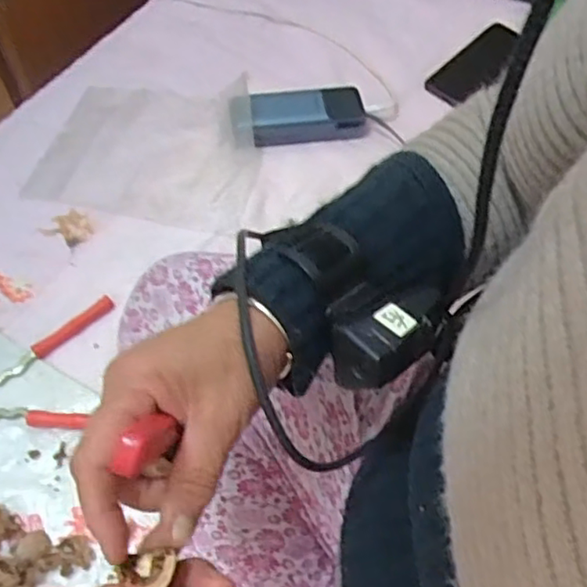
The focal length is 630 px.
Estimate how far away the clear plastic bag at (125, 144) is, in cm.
71.8
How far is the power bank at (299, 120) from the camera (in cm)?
73.8
